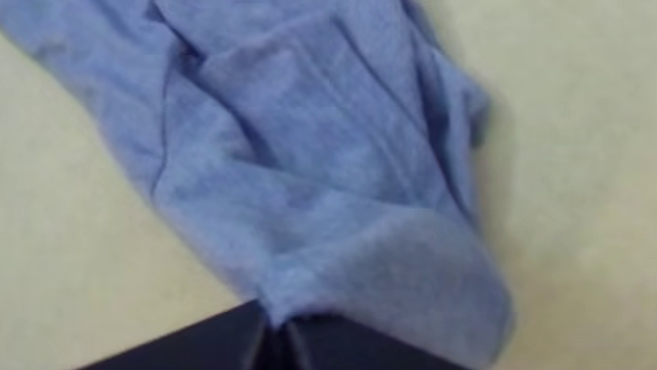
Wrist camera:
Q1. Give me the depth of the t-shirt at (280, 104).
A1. 24.0 centimetres

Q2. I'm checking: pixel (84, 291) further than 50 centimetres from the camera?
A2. no

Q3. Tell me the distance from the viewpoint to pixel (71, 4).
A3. 26.7 centimetres

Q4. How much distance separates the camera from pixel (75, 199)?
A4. 28.0 centimetres

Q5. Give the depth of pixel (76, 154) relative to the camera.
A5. 28.2 centimetres

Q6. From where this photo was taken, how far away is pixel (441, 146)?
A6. 23.3 centimetres

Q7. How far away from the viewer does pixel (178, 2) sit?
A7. 25.8 centimetres

